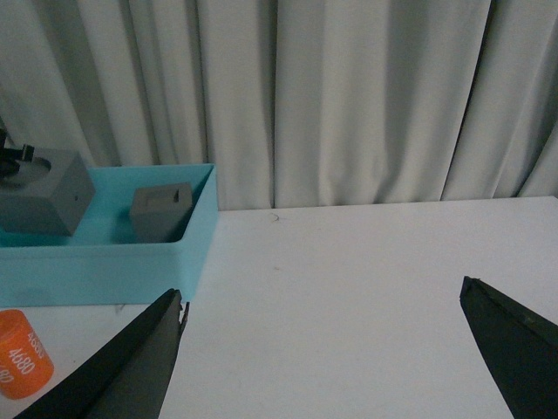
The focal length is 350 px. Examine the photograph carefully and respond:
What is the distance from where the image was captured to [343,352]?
0.391 metres

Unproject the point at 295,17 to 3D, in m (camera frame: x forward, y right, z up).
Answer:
(0.477, 0.022, 0.270)

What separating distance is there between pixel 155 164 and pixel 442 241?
0.507m

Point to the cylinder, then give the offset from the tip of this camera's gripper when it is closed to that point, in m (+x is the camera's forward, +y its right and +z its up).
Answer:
(22, 353), offset (0.232, -0.257, -0.112)

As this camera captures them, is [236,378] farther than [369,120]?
No

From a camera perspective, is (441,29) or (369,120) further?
(369,120)

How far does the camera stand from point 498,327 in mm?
85

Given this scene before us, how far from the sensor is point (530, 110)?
573 millimetres

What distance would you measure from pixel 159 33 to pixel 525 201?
70.4cm

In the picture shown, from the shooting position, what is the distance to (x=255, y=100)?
22.05 inches

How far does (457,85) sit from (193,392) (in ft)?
1.821

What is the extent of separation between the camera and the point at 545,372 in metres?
0.073

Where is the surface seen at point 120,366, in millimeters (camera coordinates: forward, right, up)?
(69, -32, -31)

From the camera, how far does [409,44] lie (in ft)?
1.690

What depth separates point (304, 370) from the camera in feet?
1.226

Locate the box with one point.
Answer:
(95, 263)

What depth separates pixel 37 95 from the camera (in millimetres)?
539

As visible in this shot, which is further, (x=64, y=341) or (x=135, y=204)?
(x=135, y=204)

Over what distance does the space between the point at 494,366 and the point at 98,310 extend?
0.479m
